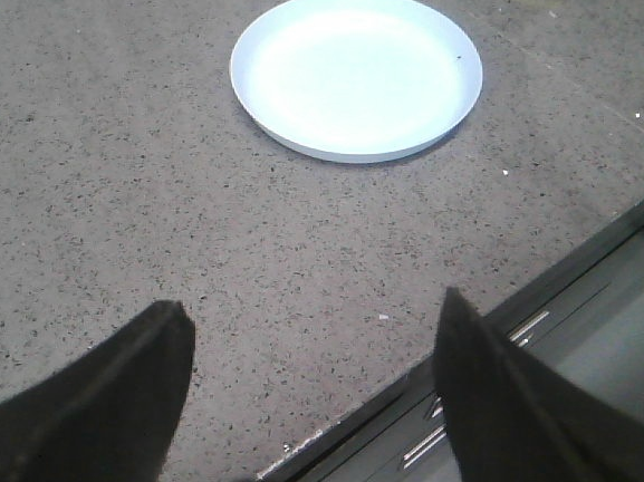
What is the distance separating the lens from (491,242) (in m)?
0.336

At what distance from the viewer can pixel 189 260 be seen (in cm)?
32.7

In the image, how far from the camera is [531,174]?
0.367 m

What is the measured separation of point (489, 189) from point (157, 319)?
296 mm

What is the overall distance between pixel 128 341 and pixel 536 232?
298 mm

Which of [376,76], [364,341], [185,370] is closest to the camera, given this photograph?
[185,370]

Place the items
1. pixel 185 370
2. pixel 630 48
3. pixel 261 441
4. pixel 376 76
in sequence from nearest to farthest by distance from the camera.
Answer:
pixel 185 370 < pixel 261 441 < pixel 376 76 < pixel 630 48

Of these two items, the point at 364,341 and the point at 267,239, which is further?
the point at 267,239

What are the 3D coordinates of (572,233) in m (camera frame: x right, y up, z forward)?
(0.153, 0.005, 0.341)

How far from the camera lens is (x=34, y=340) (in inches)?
11.73

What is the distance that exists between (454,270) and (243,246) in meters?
0.127

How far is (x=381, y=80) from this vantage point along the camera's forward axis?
41.1cm

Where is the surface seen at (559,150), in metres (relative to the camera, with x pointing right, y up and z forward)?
(0.164, 0.063, 0.379)

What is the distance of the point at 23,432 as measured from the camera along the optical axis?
6.9 cm

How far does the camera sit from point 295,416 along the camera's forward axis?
27.7 centimetres

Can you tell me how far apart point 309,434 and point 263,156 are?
0.610ft

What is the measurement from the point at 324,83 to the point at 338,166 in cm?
8.1

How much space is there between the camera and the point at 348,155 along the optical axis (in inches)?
13.96

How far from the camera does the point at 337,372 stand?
290 millimetres

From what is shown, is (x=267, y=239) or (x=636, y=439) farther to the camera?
(x=267, y=239)

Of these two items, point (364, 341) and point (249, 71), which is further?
point (249, 71)

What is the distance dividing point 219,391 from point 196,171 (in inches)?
5.96

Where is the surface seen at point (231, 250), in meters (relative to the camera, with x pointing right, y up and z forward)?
(-0.055, -0.006, 0.331)
